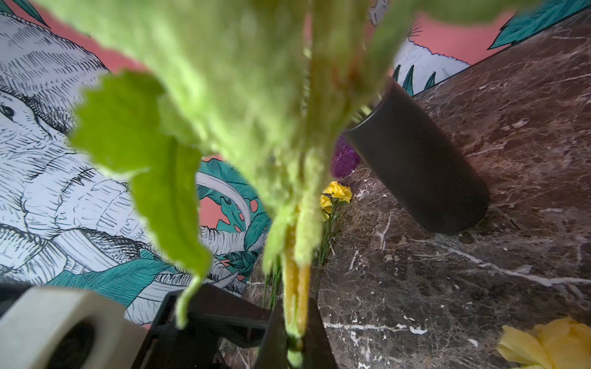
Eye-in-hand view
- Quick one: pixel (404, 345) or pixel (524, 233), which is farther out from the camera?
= pixel (404, 345)
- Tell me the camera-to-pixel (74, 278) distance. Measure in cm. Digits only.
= 52.4
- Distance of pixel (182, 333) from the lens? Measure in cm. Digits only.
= 12.5
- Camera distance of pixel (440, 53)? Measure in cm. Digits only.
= 44.4
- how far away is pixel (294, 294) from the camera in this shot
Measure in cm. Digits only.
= 7.3
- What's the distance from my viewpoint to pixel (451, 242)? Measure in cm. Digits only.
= 28.8
